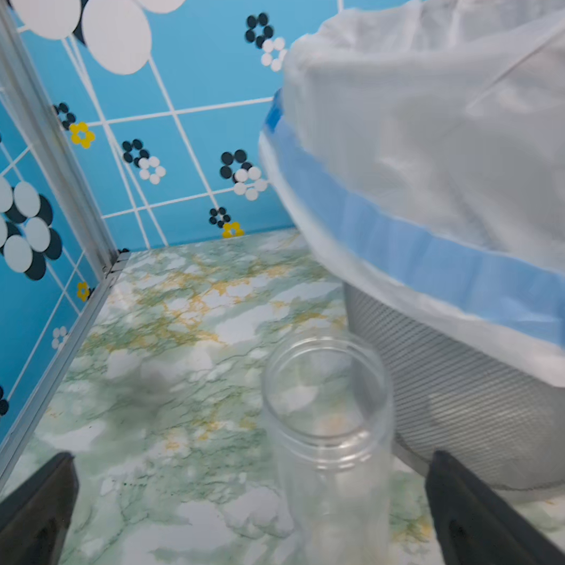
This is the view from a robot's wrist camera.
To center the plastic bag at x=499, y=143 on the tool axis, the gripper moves 77 millimeters right and 70 millimeters up.
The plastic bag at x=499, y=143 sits 115 millimeters from the gripper's fingertips.
